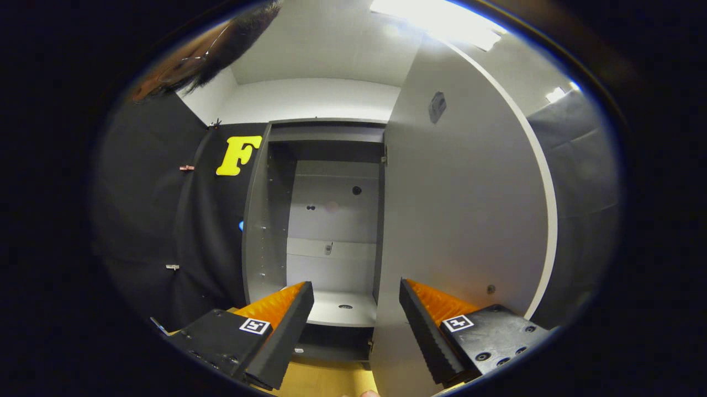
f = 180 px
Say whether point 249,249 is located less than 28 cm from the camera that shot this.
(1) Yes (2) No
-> (2)
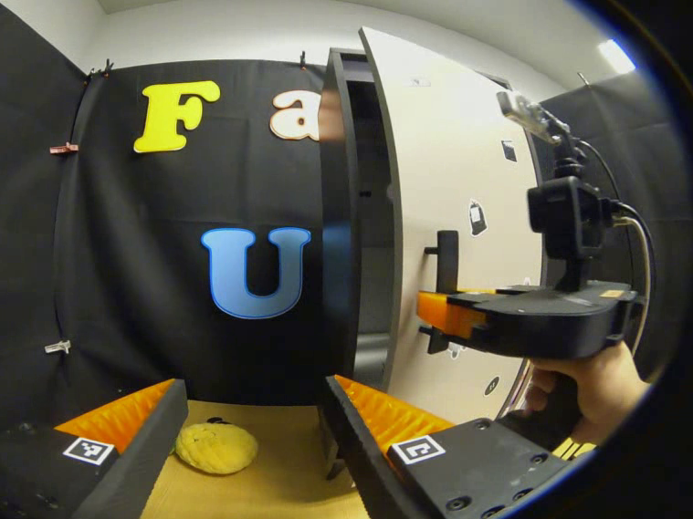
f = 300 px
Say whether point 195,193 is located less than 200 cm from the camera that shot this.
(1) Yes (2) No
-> (1)
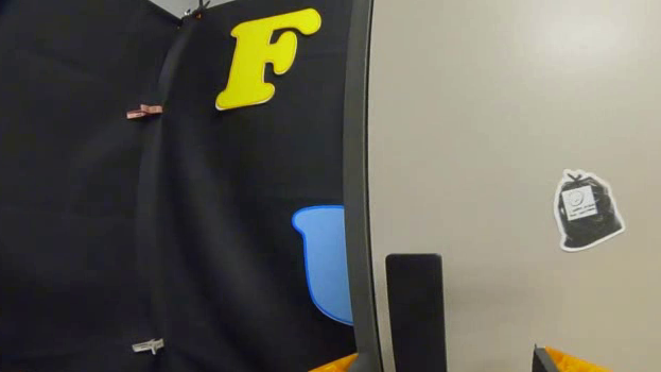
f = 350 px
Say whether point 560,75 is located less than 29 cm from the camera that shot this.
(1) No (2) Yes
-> (2)
